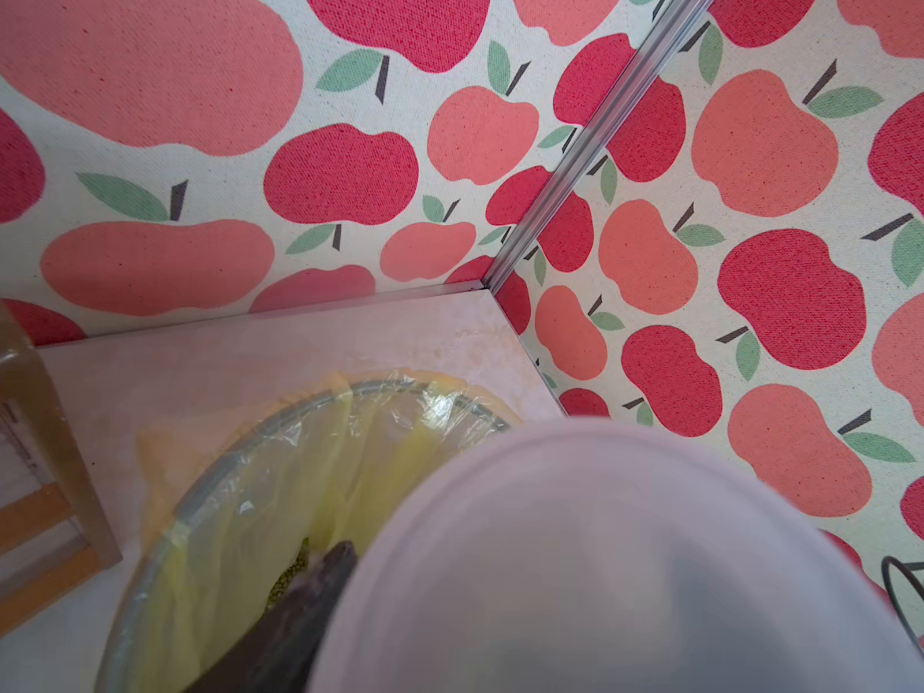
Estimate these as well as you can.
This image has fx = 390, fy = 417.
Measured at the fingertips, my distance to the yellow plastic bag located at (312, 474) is 174 mm.
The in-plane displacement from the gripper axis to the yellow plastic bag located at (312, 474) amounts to 116 mm left and 77 mm down.
